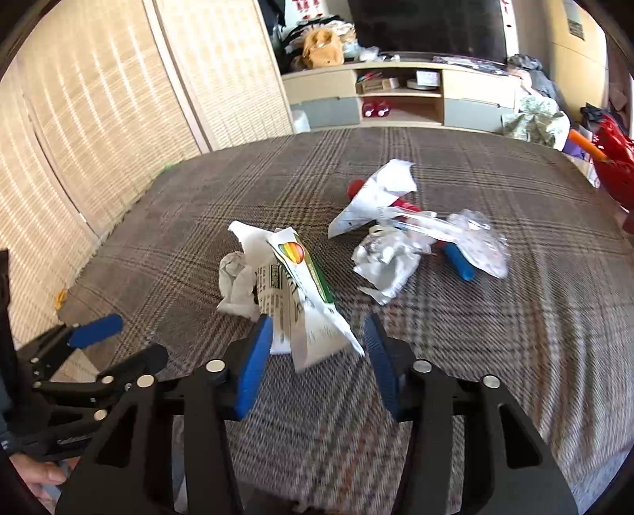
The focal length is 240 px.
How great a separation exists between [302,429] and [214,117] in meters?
0.841

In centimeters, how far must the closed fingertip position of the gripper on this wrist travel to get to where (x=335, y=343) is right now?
1.5

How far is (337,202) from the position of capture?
0.271m

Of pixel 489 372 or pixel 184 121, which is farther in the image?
pixel 184 121

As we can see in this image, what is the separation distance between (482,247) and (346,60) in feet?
5.075

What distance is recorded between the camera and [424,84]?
1010 millimetres

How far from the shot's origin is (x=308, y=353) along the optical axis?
12.8cm

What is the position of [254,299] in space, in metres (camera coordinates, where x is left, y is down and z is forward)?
(0.049, 0.031, 0.188)

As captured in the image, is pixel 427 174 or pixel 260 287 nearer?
pixel 260 287

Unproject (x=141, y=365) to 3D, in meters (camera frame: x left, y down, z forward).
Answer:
(0.103, 0.062, 0.106)

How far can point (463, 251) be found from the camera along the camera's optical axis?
0.511 feet

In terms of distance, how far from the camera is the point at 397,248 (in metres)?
0.158

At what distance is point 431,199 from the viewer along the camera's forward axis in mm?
244

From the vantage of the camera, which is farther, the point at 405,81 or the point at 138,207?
the point at 405,81

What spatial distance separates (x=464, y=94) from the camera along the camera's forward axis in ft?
3.027

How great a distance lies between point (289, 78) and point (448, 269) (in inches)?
58.91

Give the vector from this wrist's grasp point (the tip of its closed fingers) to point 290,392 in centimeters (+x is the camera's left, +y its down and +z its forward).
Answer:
(1.8, 5.2, 1.7)

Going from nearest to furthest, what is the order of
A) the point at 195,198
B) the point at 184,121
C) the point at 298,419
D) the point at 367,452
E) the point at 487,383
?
the point at 487,383, the point at 367,452, the point at 298,419, the point at 195,198, the point at 184,121

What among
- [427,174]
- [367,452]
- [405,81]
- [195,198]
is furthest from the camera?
[405,81]

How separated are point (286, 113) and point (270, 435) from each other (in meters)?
1.136

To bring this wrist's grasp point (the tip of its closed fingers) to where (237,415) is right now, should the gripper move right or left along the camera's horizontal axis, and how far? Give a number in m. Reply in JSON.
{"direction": "left", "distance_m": 0.026}

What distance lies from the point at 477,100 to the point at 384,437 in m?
1.543

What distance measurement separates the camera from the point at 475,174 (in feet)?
0.855

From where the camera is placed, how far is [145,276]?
0.876 feet

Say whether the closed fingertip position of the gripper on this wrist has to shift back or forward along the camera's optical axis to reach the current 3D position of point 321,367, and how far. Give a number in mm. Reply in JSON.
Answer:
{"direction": "forward", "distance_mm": 26}

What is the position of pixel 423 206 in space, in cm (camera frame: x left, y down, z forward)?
(-11.4, -5.7, 23.8)
